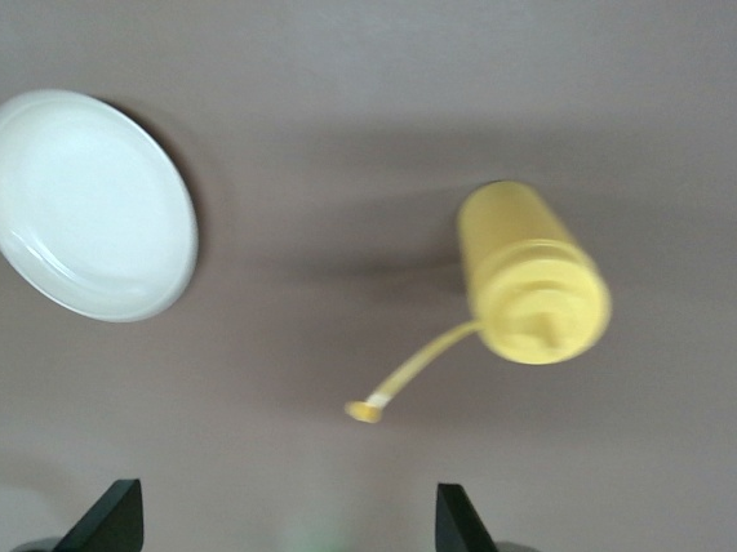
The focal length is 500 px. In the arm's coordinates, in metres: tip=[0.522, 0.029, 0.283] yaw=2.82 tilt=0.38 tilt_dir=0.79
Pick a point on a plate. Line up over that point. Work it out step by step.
Plate: at (87, 209)
Where the gripper would land: (369, 233)
Error right in the image ≈ -0.256 m
Error up in the image ≈ 0.013 m
Image right, in the arm's axes = (cos(yaw), sin(yaw)) = (cos(2.82), sin(2.82)) = (-0.949, 0.316)
Image up, in the arm's axes = (-sin(yaw), cos(yaw)) = (-0.316, -0.949)
Move = error right × image right + error up × image up = -0.256 × (-0.949, 0.316) + 0.013 × (-0.316, -0.949) = (0.239, -0.093) m
Target = tip + move = (0.522, 0.029) + (0.239, -0.093) = (0.761, -0.064) m
Length of the move = √(0.239² + (-0.093)²) = 0.256 m
Lined up before the move (within 0.02 m)? 0.256 ≥ 0.02, so no
